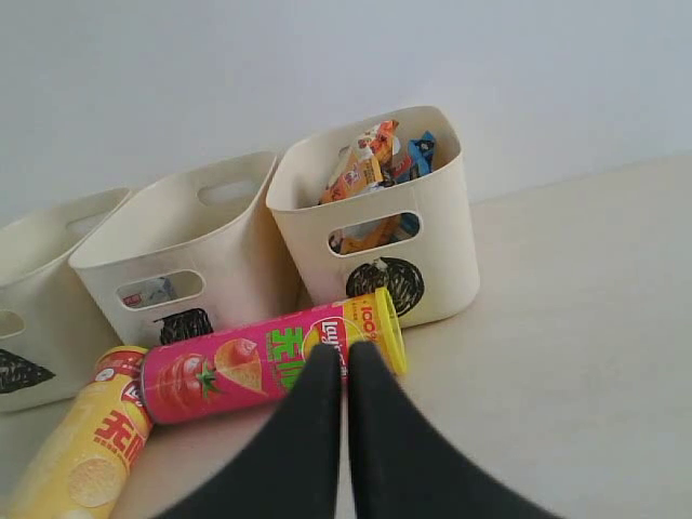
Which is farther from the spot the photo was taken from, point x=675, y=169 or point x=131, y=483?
point x=675, y=169
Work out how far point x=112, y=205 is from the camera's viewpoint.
685 mm
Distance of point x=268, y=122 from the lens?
637 mm
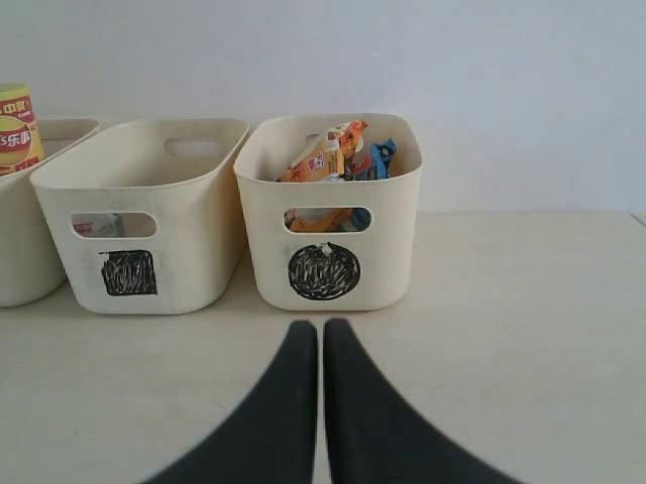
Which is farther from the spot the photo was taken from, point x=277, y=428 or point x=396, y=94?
point x=396, y=94
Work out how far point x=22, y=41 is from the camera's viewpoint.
620 mm
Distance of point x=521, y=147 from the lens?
634 mm
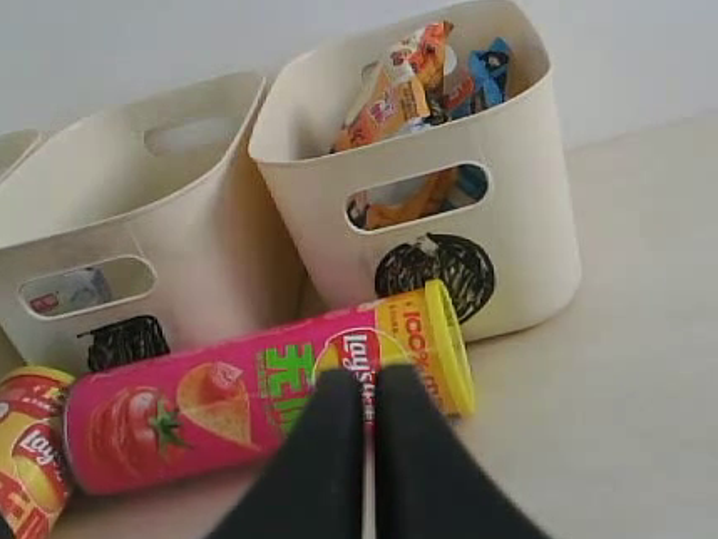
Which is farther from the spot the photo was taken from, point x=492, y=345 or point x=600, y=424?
point x=492, y=345
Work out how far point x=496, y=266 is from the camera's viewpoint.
461 mm
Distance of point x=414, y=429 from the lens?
97 mm
